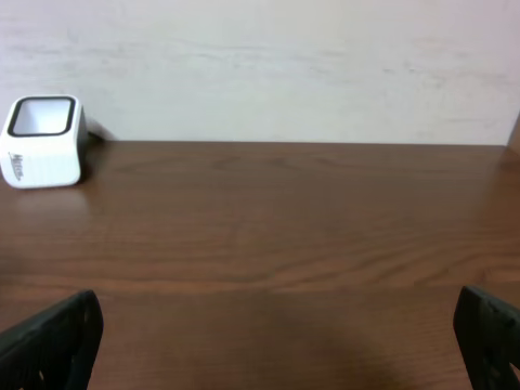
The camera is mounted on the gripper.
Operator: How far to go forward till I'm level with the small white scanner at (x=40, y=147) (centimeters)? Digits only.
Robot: 33.2
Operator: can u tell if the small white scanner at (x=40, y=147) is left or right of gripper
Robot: left
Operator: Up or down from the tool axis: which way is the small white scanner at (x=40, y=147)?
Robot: down
